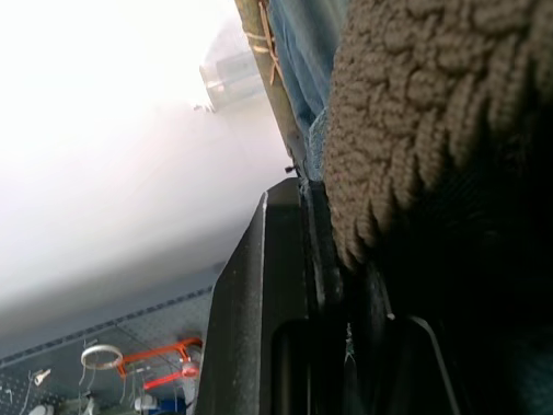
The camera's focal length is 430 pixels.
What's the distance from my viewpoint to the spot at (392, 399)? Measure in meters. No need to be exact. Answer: That's 0.06 meters.
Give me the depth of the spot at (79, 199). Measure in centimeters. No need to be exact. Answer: The spot at (79, 199) sits about 87 centimeters away.
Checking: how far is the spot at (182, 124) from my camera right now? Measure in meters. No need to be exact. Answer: Maybe 0.78 meters.
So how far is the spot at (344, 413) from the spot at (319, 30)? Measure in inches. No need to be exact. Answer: Best guess: 8 inches.
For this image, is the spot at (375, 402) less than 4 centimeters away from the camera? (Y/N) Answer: N
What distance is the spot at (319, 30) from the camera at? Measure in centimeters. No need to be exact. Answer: Close to 22 centimeters.
